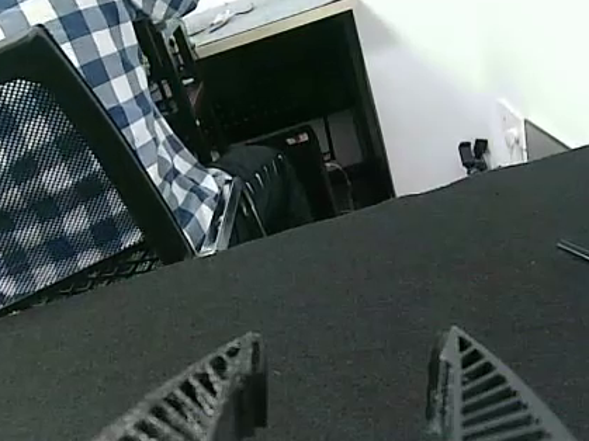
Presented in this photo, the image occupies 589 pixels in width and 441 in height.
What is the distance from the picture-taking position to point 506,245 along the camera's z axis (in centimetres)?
34.7

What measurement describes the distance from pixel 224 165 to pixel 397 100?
0.582 m

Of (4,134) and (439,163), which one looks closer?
(4,134)

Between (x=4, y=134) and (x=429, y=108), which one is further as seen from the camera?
(x=429, y=108)

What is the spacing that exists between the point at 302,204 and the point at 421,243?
498mm

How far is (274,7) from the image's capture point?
43.58 inches

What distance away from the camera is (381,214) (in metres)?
0.412

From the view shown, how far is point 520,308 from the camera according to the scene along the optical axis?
11.98 inches

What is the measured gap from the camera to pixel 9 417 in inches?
14.25

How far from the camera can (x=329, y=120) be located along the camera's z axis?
1233 mm

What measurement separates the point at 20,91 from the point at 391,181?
804 millimetres

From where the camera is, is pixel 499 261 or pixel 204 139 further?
pixel 204 139

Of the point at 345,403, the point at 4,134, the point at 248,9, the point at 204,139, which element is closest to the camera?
the point at 345,403

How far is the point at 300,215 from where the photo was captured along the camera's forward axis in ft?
2.795

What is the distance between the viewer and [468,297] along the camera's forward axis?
0.322m

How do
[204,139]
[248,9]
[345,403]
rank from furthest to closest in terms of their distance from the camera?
[248,9] > [204,139] > [345,403]

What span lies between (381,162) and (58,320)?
0.870 meters

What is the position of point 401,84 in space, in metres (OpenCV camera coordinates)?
(0.211, -0.267, 1.264)

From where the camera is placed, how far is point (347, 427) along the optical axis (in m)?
0.277

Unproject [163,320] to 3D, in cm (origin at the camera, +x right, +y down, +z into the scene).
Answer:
(-8.0, 6.2, 39.1)

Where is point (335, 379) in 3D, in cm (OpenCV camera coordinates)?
(1.9, 7.6, 30.2)

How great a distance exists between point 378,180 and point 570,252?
915 millimetres

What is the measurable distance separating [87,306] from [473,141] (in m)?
0.988
